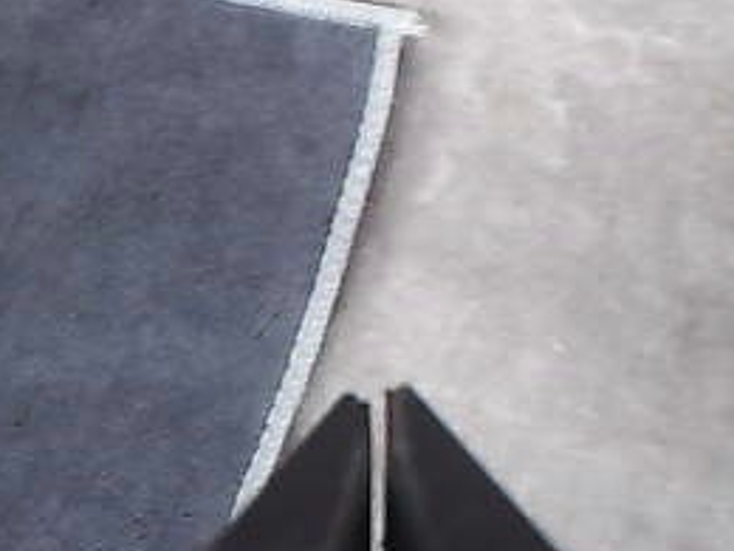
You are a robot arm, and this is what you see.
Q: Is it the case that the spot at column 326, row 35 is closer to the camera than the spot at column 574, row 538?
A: Nope.
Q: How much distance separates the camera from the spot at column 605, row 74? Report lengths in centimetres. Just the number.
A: 27.1
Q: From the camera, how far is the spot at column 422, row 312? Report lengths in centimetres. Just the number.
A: 27.5
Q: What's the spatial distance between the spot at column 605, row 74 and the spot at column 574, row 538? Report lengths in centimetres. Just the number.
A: 9.5
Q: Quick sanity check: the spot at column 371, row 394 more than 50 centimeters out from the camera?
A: Nope.
